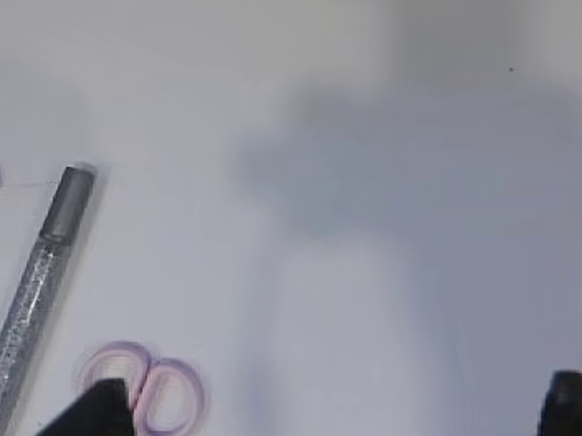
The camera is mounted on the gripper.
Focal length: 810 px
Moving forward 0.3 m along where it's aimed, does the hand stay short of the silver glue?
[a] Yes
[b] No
b
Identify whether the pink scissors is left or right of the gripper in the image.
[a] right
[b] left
b
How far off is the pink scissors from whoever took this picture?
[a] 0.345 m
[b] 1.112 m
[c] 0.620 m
a
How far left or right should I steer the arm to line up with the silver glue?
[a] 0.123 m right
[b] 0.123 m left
b
